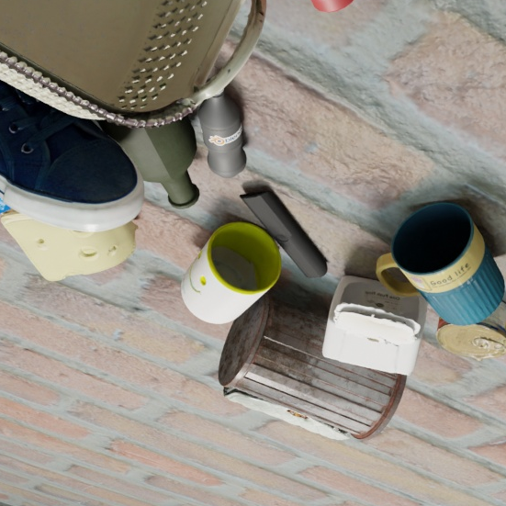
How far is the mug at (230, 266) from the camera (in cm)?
92.8
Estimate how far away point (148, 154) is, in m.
0.698
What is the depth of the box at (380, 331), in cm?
89.8
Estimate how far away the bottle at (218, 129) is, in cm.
74.6
